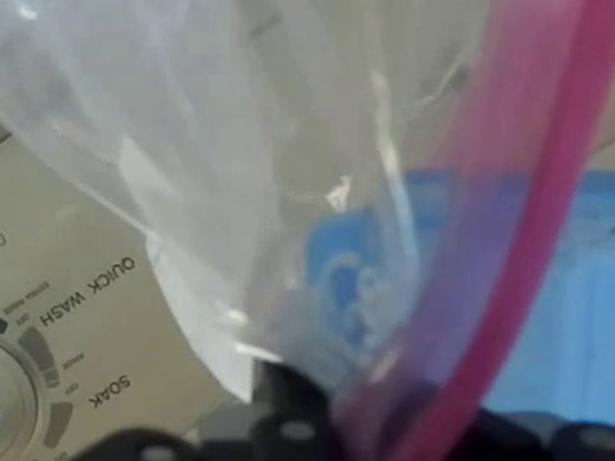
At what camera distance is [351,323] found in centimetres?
15.5

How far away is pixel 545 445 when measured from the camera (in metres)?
0.130

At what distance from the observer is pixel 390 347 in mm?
144

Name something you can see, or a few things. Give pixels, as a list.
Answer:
- clear bag (192, 51)

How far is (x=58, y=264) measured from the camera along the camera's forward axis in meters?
0.412

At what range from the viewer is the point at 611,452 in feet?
0.413
